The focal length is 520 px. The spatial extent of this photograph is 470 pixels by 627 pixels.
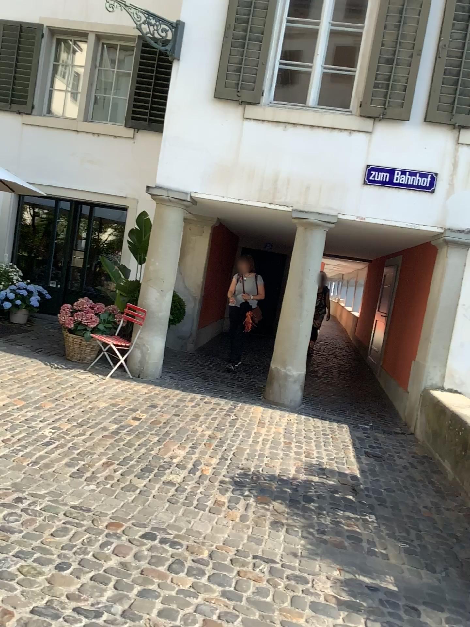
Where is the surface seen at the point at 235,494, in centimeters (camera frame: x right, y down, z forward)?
(-1, 123, 350)

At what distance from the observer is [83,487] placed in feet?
10.4

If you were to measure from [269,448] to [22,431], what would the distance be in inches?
79.4

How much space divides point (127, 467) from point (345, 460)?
198cm

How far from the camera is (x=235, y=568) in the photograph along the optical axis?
2609 mm

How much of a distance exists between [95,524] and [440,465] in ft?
11.0

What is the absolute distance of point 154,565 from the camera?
2.50m

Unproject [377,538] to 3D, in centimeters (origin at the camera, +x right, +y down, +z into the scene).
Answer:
(88, 142, 325)

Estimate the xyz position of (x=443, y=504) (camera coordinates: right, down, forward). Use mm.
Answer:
(1593, 1484, 4012)

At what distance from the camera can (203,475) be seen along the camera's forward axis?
12.2 feet

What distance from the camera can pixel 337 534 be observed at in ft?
10.5

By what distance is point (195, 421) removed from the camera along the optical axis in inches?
194

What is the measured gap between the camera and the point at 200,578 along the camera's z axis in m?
2.47

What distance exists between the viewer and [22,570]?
2.28 metres

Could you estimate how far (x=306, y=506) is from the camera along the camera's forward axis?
11.5ft
